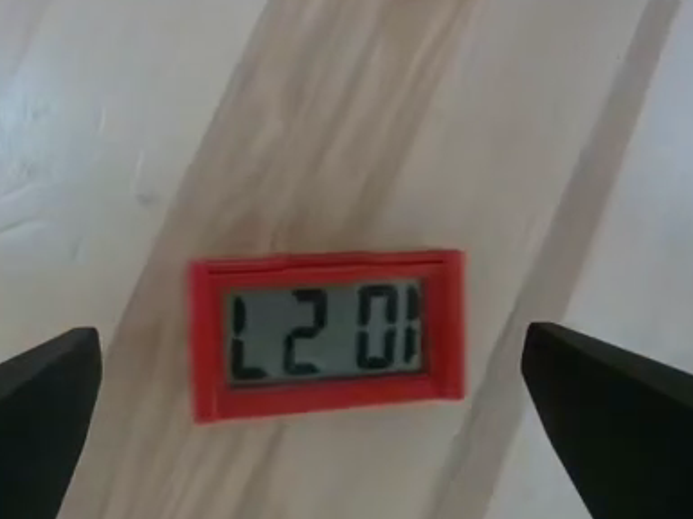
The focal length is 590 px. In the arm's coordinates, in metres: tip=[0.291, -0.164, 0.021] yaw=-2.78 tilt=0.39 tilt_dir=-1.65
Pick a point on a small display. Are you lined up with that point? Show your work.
Small display: at (305, 332)
Spot straight below the gripper: (294, 335)
Error right in the image ≈ 0.002 m
Error up in the image ≈ 0.000 m
Image right, in the arm's axes = (cos(yaw), sin(yaw)) = (cos(-2.78), sin(-2.78)) = (-0.935, -0.354)
Image up, in the arm's axes = (-sin(yaw), cos(yaw)) = (0.354, -0.935)
Move = error right × image right + error up × image up = 0.002 × (-0.935, -0.354) + 0.000 × (0.354, -0.935) = (-0.002, -0.001) m
Goal = tip + move = (0.291, -0.164) + (-0.002, -0.001) = (0.289, -0.165) m
Distance to move = √((-0.002)² + (-0.001)²) = 0.002 m
Lined up (within 0.02 m)? 0.002 < 0.02, so yes
